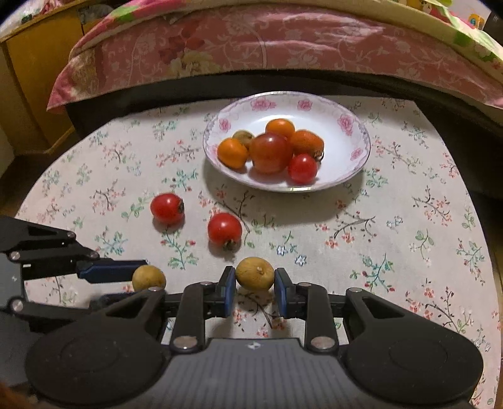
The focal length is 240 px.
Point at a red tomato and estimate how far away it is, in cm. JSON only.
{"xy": [166, 206], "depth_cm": 20.4}
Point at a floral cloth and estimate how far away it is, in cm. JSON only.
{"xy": [399, 232], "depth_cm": 19.2}
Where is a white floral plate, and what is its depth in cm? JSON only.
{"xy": [345, 135], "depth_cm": 25.2}
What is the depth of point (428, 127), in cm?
27.1
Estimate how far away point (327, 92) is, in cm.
29.7
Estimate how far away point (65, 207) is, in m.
0.243
